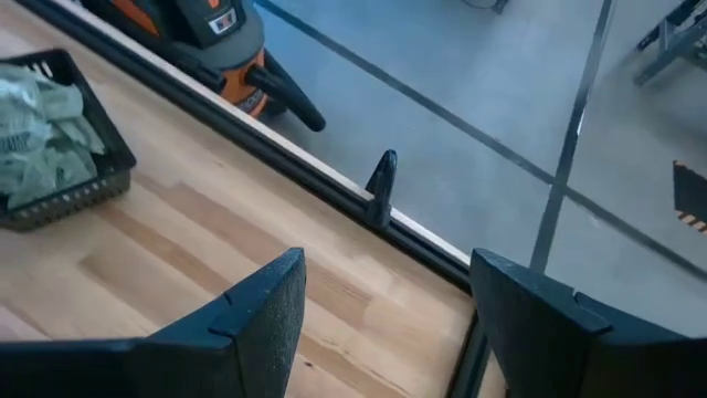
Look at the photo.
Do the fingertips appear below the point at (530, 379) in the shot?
No.
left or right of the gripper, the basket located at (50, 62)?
Left.
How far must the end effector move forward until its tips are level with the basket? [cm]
Approx. 26.3 cm.
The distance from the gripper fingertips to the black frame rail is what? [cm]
Approx. 26.6 cm.
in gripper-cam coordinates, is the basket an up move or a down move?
Up.
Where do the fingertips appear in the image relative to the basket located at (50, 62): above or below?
Below.
